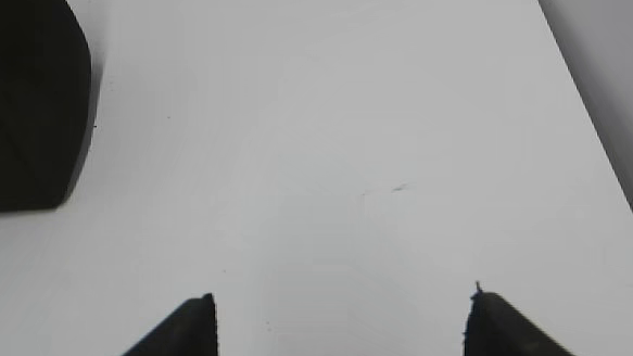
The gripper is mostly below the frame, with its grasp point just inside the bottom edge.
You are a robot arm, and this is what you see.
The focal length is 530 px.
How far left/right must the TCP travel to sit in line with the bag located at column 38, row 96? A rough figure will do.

19 cm to the left.

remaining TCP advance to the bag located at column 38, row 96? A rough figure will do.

About 25 cm.

